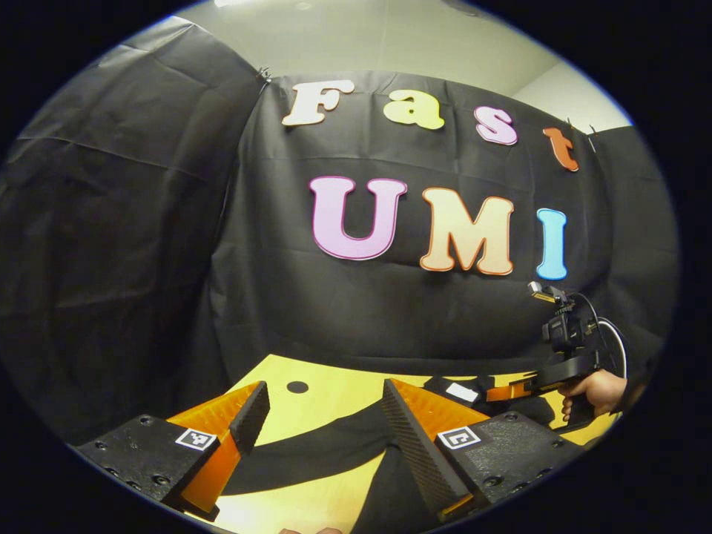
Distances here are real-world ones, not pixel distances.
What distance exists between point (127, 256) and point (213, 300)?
0.420 meters

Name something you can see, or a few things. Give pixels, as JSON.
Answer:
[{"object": "sleeve band", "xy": [311, 453]}]

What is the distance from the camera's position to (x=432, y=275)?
0.716 m

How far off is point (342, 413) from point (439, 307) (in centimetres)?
48.7

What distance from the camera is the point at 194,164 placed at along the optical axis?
498 millimetres

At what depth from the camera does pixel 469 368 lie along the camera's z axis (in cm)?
73.3

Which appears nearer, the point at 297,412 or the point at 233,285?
the point at 297,412

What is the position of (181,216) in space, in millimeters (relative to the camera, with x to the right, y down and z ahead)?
(-477, -162, 506)

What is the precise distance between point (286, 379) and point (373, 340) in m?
0.351

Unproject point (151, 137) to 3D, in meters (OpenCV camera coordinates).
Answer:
(-0.473, -0.365, 0.313)

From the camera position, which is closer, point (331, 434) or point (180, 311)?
point (331, 434)

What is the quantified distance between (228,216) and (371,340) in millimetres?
693

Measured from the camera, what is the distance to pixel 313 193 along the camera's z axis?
2.361 ft

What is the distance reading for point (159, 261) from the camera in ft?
1.471

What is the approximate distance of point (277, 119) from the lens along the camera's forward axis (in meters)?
0.689

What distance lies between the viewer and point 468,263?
27.67 inches

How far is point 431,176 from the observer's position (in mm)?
694

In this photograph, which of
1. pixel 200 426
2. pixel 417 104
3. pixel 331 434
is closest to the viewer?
pixel 200 426
